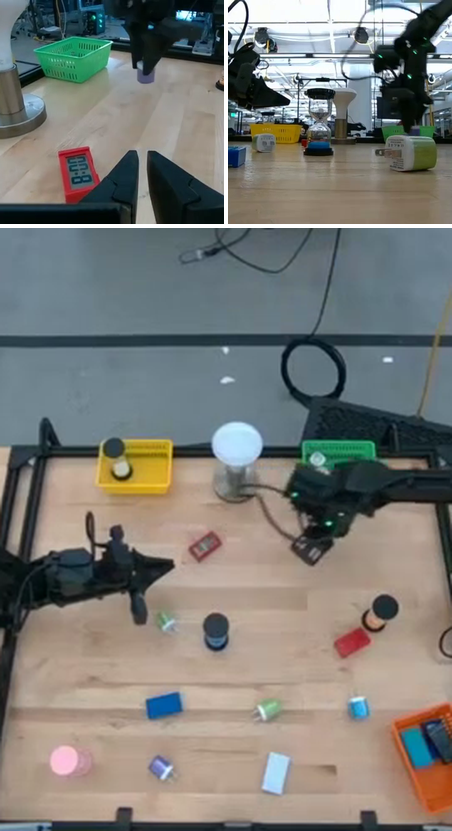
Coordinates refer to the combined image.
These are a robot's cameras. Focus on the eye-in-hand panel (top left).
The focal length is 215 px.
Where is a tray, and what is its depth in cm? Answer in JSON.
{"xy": [73, 58], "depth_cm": 39.5}
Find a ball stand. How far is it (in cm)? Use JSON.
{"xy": [7, 113], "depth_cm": 28.7}
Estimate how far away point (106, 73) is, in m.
0.48
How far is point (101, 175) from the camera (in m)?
0.23
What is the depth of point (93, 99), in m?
0.38
